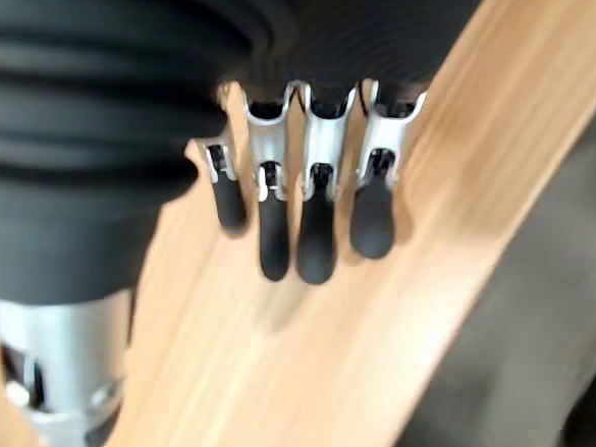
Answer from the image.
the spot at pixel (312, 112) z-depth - 4.5 in
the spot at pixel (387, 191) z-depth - 5.1 in
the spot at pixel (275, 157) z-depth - 5.2 in
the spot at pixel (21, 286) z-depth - 2.1 in
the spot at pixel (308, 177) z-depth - 5.2 in
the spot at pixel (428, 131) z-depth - 5.9 in
